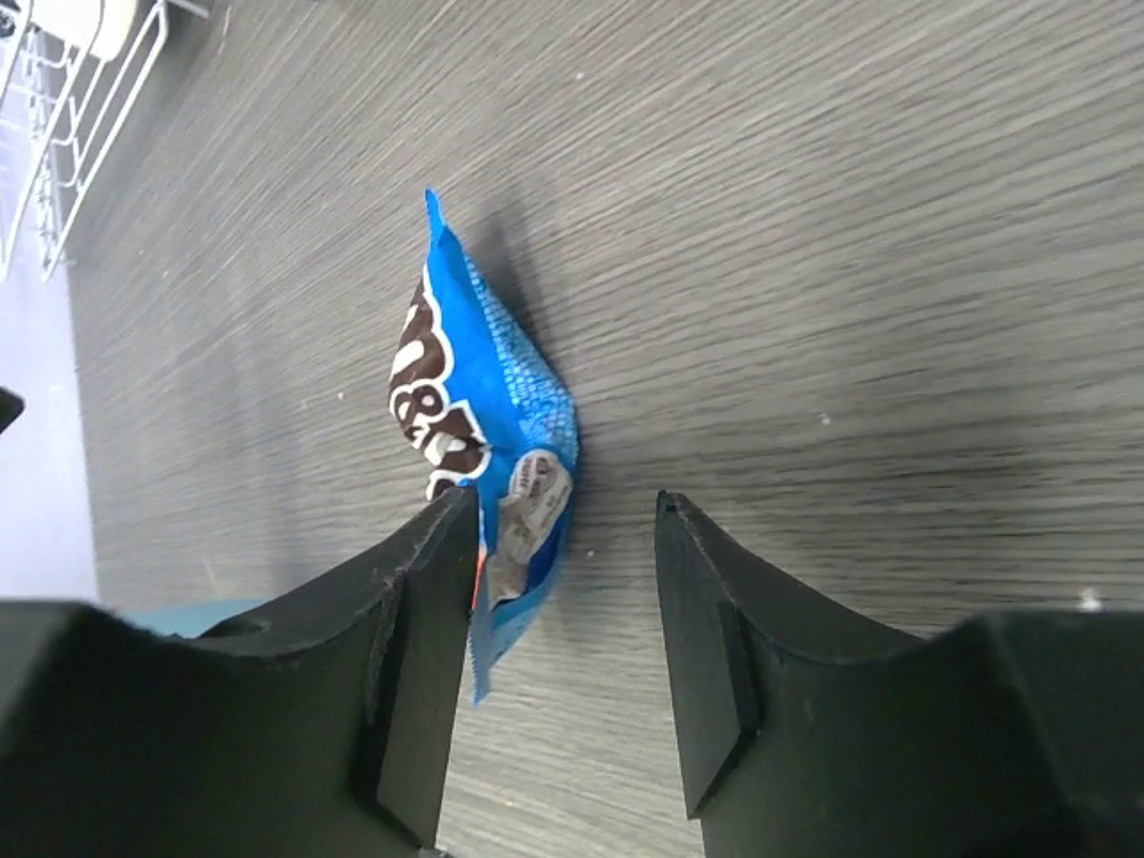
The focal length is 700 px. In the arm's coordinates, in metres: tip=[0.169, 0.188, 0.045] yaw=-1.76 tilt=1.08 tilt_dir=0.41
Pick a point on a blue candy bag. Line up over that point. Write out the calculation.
Blue candy bag: at (478, 401)
Spot straight below the gripper: (660, 496)
Error right in the picture ≈ -0.037 m
Error up in the picture ≈ 0.022 m
Picture right, in the arm's axes = (cos(yaw), sin(yaw)) = (cos(-1.76), sin(-1.76)) = (-0.188, -0.982)
Picture up, in the arm's axes = (-sin(yaw), cos(yaw)) = (0.982, -0.188)
Move = error right * picture right + error up * picture up = -0.037 * (-0.188, -0.982) + 0.022 * (0.982, -0.188) = (0.029, 0.032) m
New position = tip + move = (0.169, 0.188) + (0.029, 0.032) = (0.198, 0.220) m
Distance to move = sqrt(0.029^2 + 0.032^2) = 0.043 m
Lined up before moving (within 0.02 m)? 0.043 >= 0.02, so no
